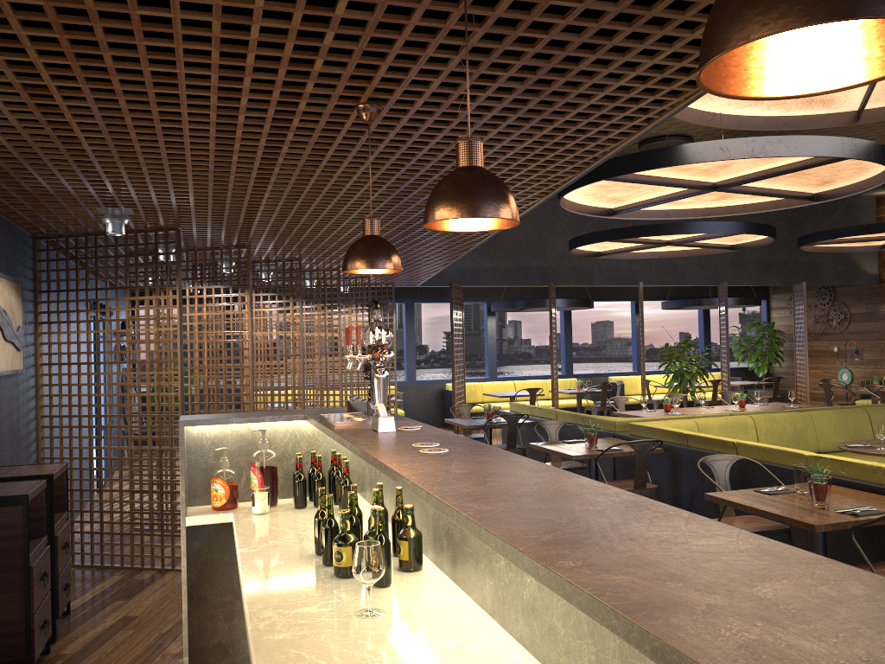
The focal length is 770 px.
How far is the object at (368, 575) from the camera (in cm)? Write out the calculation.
Edge pixels: (368, 540), (368, 618)
Actual size ≈ 23.2 cm
Size in the image = 618 − 540 = 78 px
Distance from the camera = focal length × actual size / size in the image = 770 × 23.2 / 78 = 229.0 cm
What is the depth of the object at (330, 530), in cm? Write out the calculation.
Edge pixels: (330, 494), (330, 566)
Actual size ≈ 26.0 cm
Size in the image = 566 − 494 = 72 px
Distance from the camera = focal length × actual size / size in the image = 770 × 26.0 / 72 = 278.1 cm
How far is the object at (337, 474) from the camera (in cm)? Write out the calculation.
Edge pixels: (337, 450), (336, 505)
Actual size ≈ 27.3 cm
Size in the image = √((337 − 336)² + (505 − 450)²) = 55 px
Distance from the camera = focal length × actual size / size in the image = 770 × 27.3 / 55 = 382.2 cm
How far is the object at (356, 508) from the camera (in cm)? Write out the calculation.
Edge pixels: (353, 483), (361, 540)
Actual size ≈ 22.3 cm
Size in the image = √((361 − 353)² + (540 − 483)²) = 58 px
Distance from the camera = focal length × actual size / size in the image = 770 × 22.3 / 58 = 296.1 cm
